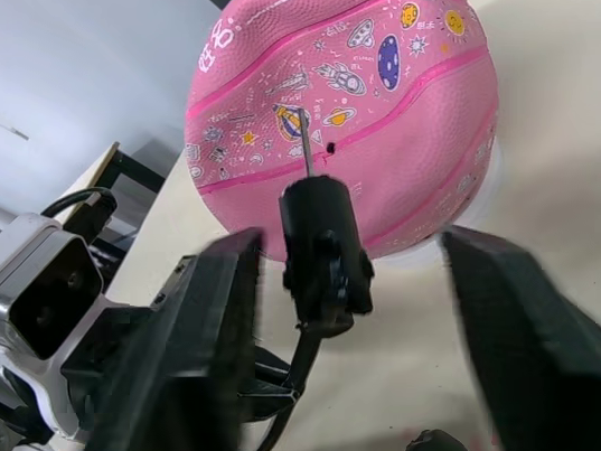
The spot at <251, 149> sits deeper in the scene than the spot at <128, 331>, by 56 millimeters.
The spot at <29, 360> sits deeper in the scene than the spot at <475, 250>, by 102 millimeters.
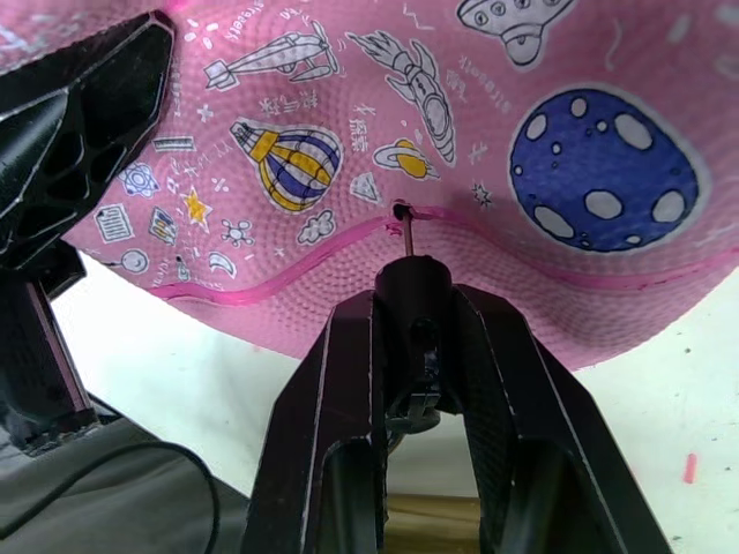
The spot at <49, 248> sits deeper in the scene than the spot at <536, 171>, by 29 millimeters.
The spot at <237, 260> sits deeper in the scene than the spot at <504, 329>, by 46 millimeters.
